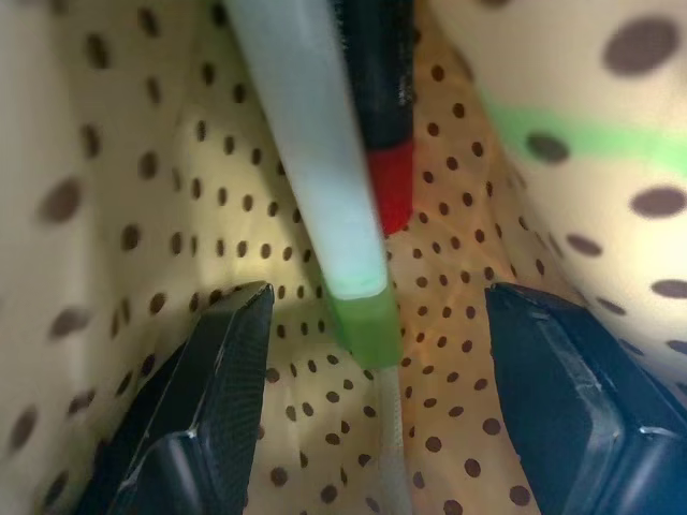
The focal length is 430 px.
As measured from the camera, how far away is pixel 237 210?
0.318ft

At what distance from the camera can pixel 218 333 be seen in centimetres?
7.4

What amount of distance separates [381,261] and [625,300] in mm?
56

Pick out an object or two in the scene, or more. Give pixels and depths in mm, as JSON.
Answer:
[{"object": "mint marker", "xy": [306, 150], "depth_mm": 84}]

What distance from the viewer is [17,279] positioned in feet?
0.146

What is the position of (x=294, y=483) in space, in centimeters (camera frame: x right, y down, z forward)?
(-1.2, 6.1, 11.3)

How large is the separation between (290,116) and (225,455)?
2.35 inches

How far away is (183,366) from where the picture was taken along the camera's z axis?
0.224ft

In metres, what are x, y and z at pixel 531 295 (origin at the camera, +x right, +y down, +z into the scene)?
(0.038, 0.008, 0.083)

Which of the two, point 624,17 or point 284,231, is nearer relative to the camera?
point 624,17

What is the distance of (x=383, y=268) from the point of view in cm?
11.0

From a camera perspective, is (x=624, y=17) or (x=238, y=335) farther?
(x=238, y=335)

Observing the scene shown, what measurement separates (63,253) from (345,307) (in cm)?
7.3

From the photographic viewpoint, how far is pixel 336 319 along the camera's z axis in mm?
124

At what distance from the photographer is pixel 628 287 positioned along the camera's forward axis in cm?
6.1

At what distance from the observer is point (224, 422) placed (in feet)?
0.221

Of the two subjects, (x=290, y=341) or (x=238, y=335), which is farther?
(x=290, y=341)

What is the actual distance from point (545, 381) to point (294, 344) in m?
0.072
